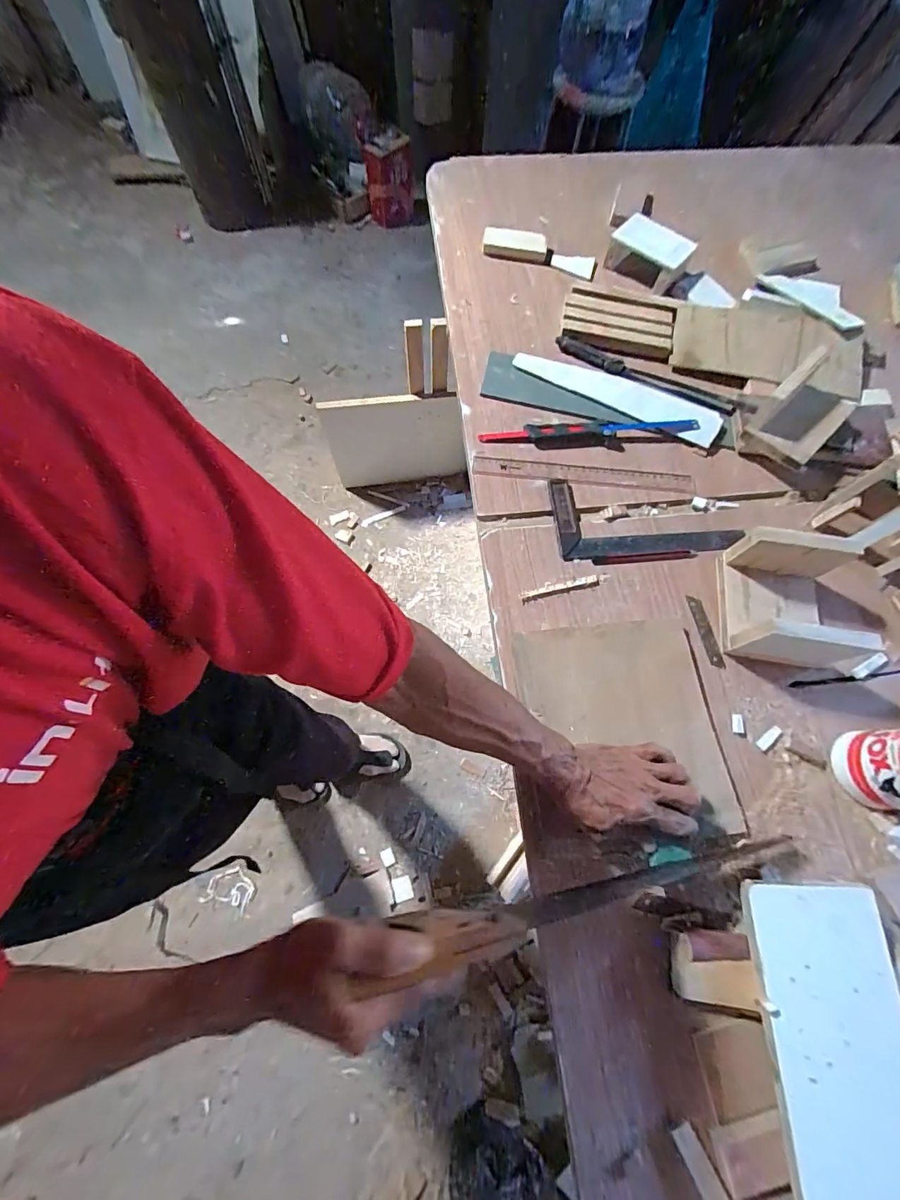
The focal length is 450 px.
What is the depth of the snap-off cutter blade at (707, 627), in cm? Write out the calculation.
Opposite edges: (692, 596), (719, 668)
True size across the view: about 9.4 cm
Apparent size = sqrt((719 - 692)^2 + (668 - 596)^2) = 77 px
Depth = focal length * true size / apparent size = 450 * 9.4 / 77 = 54.9 cm
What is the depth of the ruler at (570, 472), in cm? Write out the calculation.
Opposite edges: (471, 465), (694, 485)
True size across the view: about 30.9 cm
Apparent size = sqrt((694 - 471)^2 + (485 - 465)^2) = 224 px
Depth = focal length * true size / apparent size = 450 * 30.9 / 224 = 62.1 cm
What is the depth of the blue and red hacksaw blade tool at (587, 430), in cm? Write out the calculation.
Opposite edges: (478, 435), (699, 425)
True size across the view: about 31.1 cm
Apparent size = sqrt((699 - 478)^2 + (435 - 425)^2) = 221 px
Depth = focal length * true size / apparent size = 450 * 31.1 / 221 = 63.3 cm
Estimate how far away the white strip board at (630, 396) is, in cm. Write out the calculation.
Opposite edges: (516, 353), (718, 433)
True size across the view: about 31.6 cm
Apparent size = sqrt((718 - 516)^2 + (433 - 353)^2) = 217 px
Depth = focal length * true size / apparent size = 450 * 31.6 / 217 = 65.5 cm
